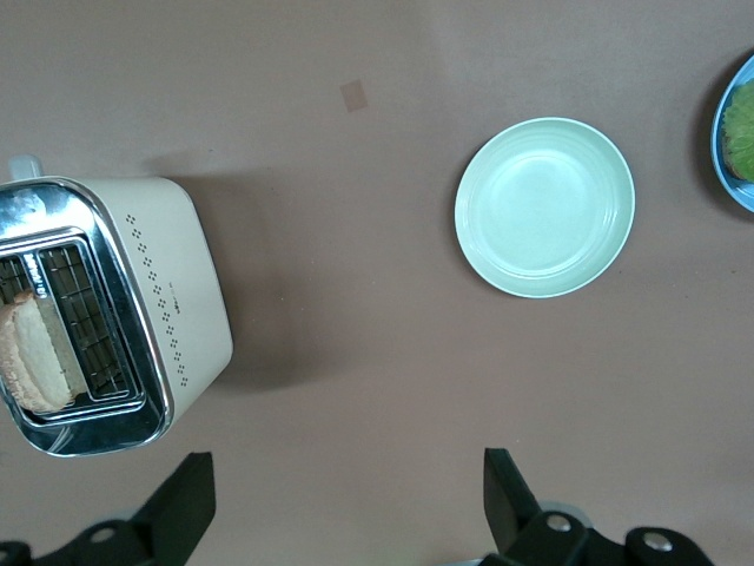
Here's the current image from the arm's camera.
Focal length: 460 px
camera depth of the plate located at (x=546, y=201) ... 20.5 inches
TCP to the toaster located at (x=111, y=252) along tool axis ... 8.5 inches
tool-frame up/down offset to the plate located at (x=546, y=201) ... Up 5.1 inches
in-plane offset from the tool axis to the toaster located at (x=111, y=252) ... Left 8.4 inches; up 2.9 inches
